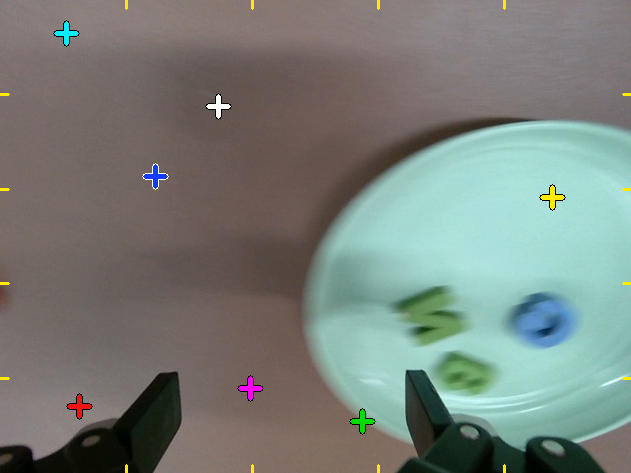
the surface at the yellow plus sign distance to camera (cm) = 18.7
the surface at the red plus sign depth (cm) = 29.6
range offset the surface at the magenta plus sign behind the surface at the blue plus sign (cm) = 5.9
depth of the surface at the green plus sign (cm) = 26.9
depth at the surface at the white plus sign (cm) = 18.9
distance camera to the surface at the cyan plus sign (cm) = 18.2
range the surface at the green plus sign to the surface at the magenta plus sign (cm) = 8.2
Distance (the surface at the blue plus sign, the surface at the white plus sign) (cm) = 5.4
